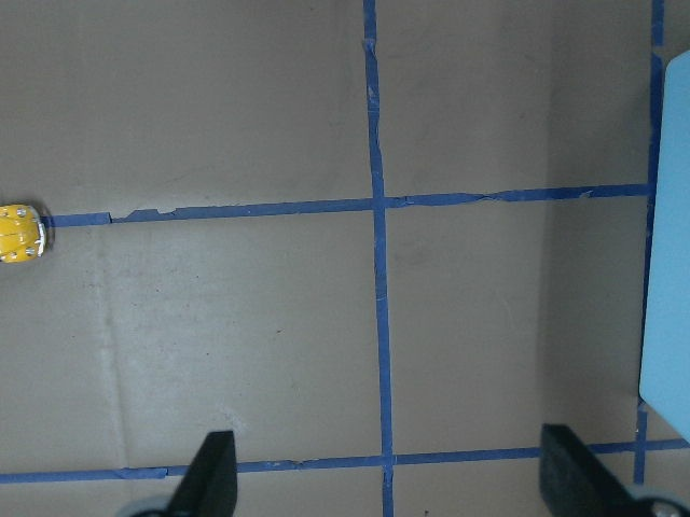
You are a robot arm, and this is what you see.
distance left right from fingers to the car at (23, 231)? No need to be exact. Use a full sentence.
The side-to-side move that centers the gripper on the car at (23, 231) is 28 cm left.

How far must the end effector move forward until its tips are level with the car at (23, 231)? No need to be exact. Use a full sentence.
Counting only the direction the gripper points, the car at (23, 231) is ahead of the jaw tips by 26 cm.

